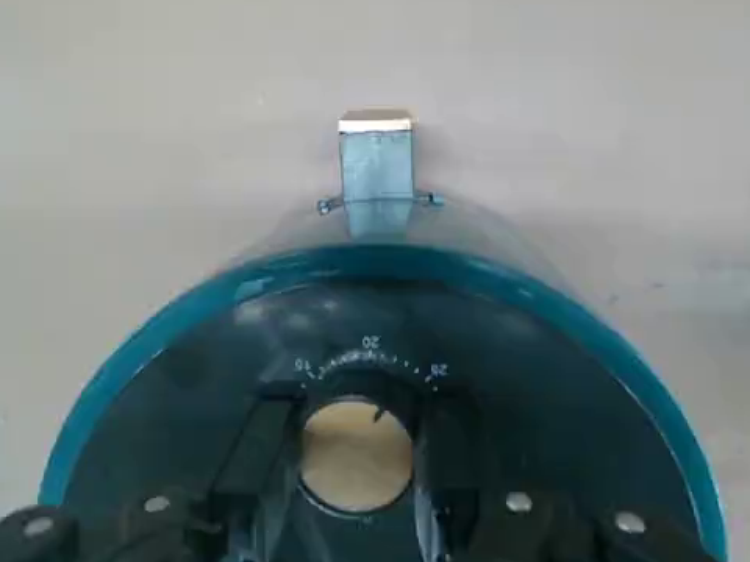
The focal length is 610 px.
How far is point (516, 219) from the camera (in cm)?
42.5
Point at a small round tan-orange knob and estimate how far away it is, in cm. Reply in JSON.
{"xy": [358, 451], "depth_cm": 15.2}
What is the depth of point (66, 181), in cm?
43.3
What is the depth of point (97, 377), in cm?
17.6
